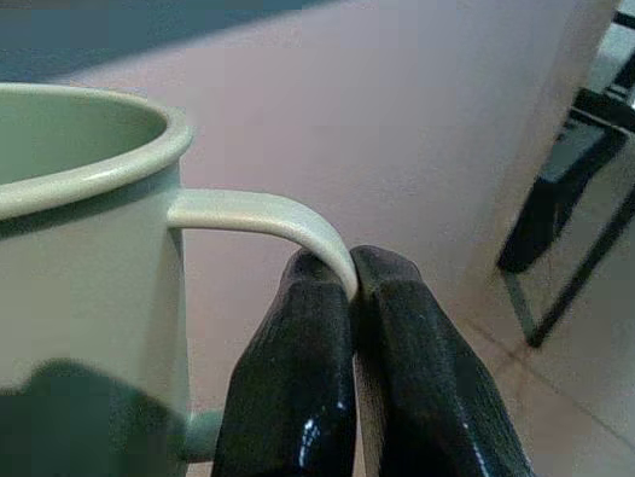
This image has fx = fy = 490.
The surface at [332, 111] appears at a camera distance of 0.321 metres.
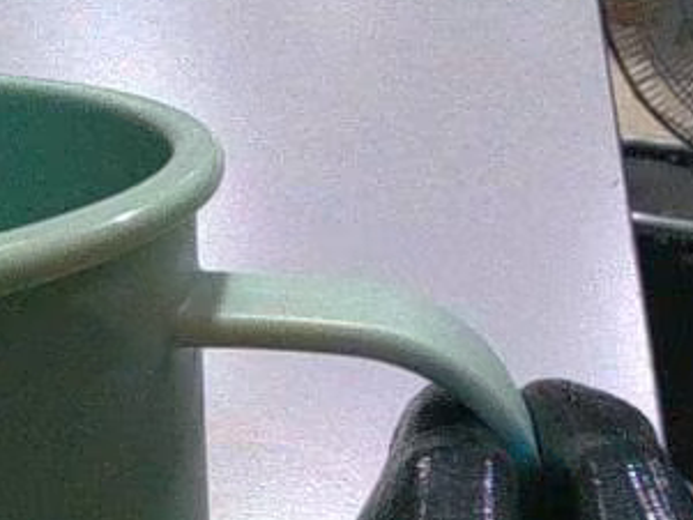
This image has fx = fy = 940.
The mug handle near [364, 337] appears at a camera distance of 0.086 metres.
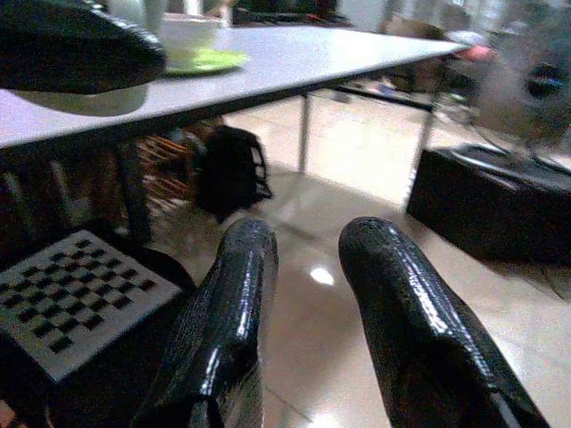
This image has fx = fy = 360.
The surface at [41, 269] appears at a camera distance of 0.858 metres.
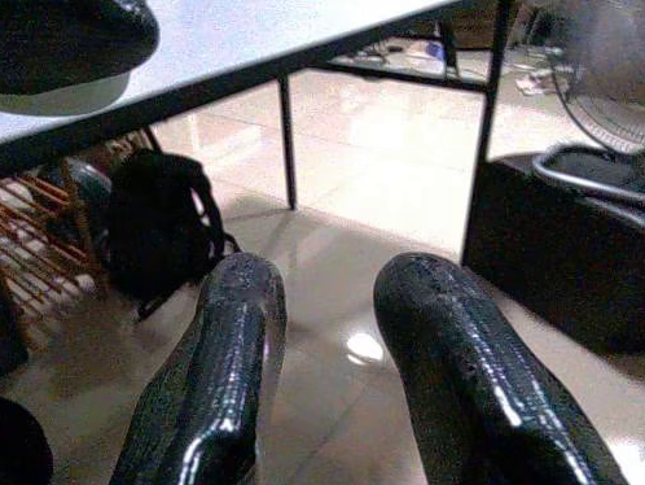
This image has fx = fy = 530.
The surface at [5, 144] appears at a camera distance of 0.279 metres.
